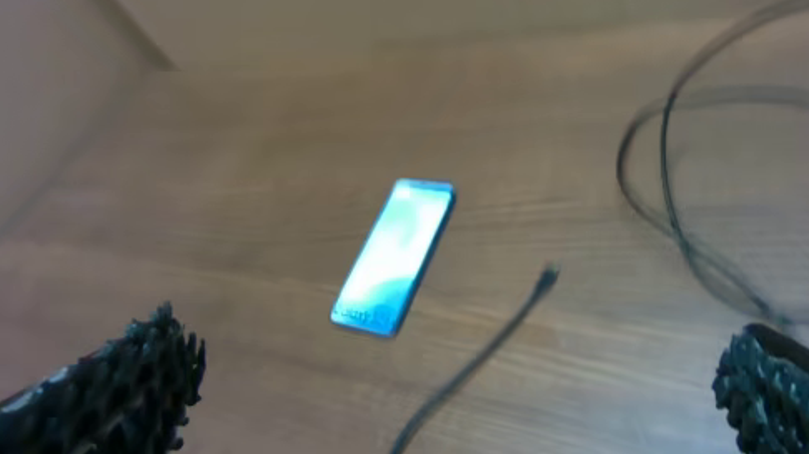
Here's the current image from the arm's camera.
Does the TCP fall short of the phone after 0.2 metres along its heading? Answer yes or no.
yes
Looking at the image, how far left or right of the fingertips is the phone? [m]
left by 0.085 metres
